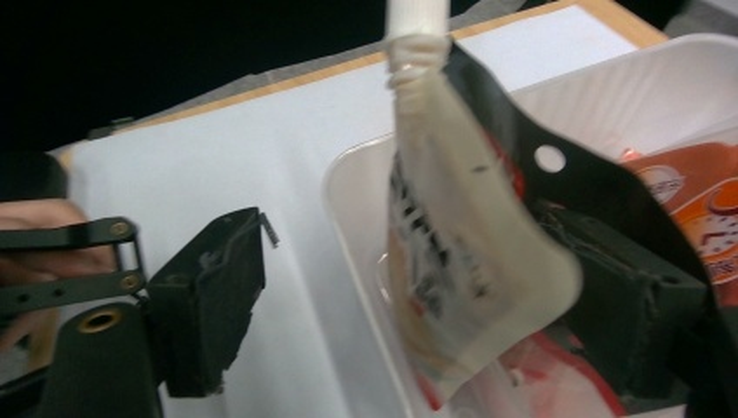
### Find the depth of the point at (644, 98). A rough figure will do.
About 23 cm

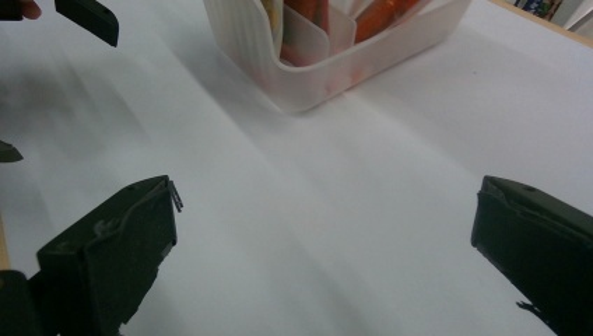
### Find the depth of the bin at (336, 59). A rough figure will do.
About 20 cm

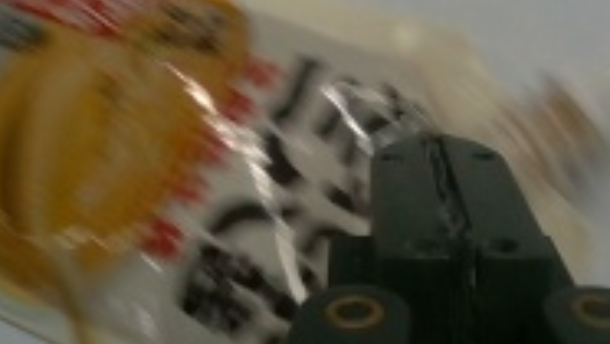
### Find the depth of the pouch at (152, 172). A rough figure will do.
About 14 cm

